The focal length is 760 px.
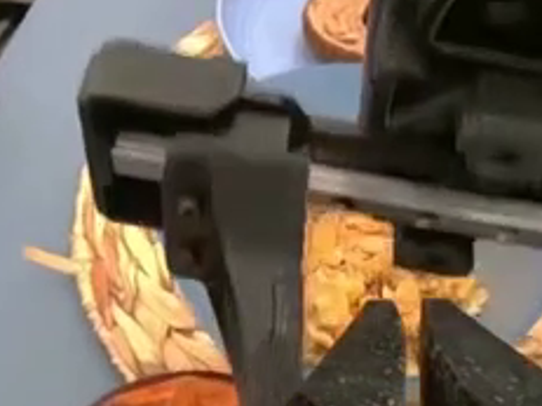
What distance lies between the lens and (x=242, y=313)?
152 mm

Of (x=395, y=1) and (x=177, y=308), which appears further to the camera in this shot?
(x=177, y=308)

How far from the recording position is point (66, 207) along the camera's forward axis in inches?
15.94

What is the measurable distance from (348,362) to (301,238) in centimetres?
7.5

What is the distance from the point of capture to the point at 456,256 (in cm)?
19.4

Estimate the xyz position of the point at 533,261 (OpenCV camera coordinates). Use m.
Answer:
(0.112, 0.025, 0.314)

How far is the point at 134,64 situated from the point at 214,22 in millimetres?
344

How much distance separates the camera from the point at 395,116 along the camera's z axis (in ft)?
0.579

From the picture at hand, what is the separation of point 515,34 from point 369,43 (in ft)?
0.161

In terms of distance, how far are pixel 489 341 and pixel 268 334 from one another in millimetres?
69

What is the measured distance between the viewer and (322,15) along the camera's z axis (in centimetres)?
45.8

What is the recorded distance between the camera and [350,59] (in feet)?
1.437

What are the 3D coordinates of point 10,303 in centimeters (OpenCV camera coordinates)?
(-12.2, 4.8, 36.9)

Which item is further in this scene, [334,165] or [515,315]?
[515,315]

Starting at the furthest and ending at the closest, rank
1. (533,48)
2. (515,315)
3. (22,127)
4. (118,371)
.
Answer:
1. (22,127)
2. (118,371)
3. (515,315)
4. (533,48)

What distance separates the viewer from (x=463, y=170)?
0.173m

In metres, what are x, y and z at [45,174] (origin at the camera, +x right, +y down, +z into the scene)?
(-0.121, -0.015, 0.421)

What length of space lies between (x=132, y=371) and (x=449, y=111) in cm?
21.7

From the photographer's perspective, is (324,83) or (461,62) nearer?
(461,62)

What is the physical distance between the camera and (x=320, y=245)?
0.363m

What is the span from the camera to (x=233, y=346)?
0.517ft

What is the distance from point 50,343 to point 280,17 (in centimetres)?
23.9

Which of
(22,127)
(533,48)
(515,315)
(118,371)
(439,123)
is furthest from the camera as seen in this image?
(22,127)
